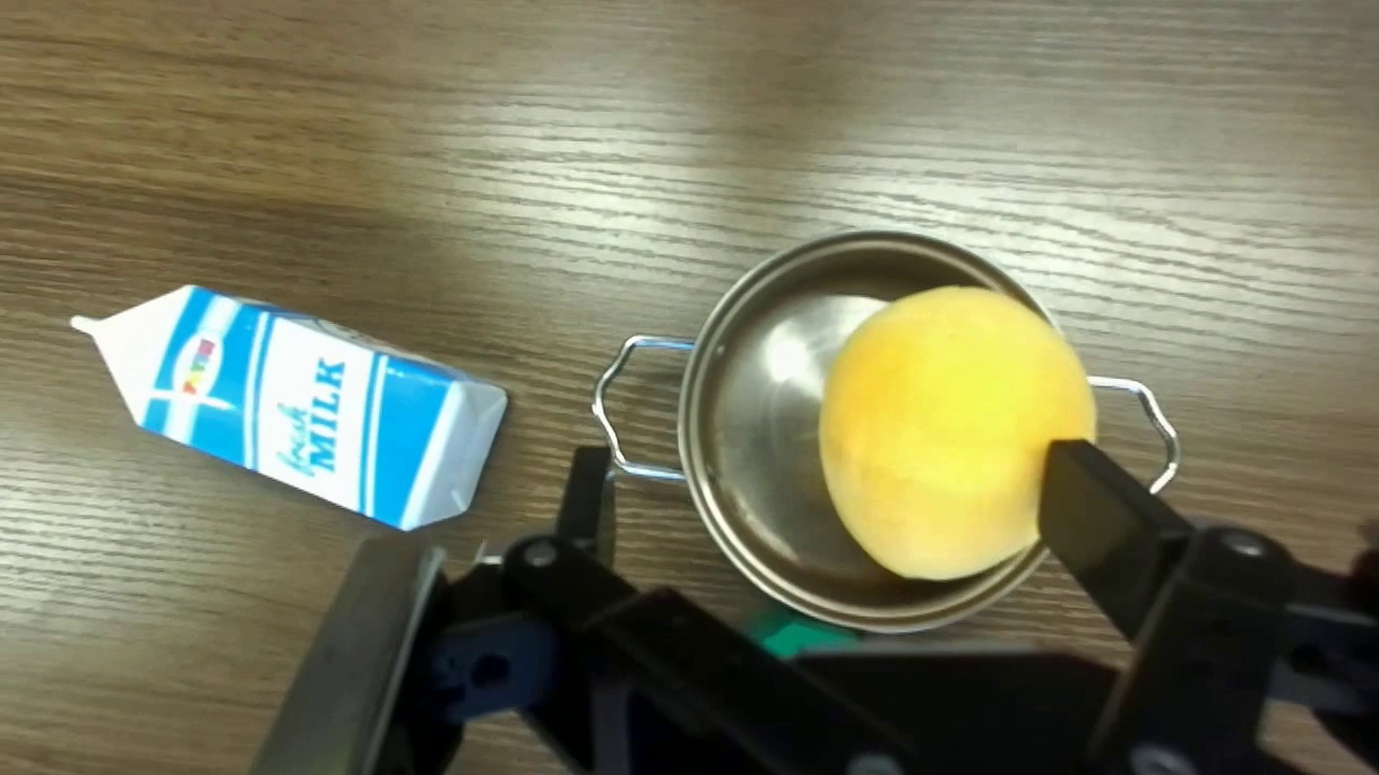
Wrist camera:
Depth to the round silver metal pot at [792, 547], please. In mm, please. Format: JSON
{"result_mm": 207}

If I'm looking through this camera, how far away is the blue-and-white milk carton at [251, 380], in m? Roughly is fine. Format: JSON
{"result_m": 0.20}

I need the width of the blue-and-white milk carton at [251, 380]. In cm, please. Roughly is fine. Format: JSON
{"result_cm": 4}

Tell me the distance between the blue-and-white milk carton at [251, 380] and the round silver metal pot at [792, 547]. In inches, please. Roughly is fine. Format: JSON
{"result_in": 6}

